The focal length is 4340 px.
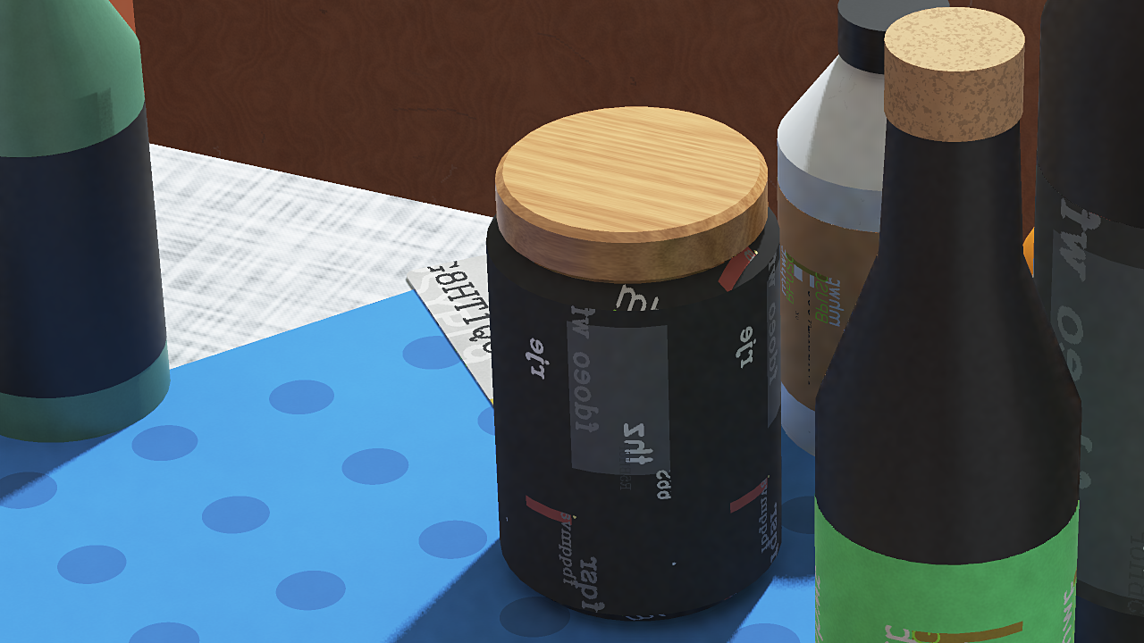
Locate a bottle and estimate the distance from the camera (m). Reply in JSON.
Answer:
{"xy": [948, 375], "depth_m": 0.948}

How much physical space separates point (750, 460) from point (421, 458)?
0.411 ft

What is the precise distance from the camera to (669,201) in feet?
3.602

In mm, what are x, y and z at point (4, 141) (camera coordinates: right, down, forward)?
(-155, -49, 1182)

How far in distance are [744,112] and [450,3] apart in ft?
0.368

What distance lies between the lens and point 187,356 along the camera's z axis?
50.03 inches

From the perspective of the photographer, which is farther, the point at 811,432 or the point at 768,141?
the point at 768,141

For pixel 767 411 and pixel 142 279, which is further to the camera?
pixel 142 279

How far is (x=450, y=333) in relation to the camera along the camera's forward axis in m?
1.275

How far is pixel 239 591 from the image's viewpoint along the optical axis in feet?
3.824

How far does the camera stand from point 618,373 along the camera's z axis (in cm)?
110.1

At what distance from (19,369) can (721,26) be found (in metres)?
0.326

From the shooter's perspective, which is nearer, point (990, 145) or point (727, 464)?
point (990, 145)

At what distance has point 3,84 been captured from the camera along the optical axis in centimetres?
117.6

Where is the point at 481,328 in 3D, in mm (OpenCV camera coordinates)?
(-27, 2, 1277)

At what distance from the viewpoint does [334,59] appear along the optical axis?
1527mm

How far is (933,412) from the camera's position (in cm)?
95.0

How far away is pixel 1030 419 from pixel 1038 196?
0.354 feet
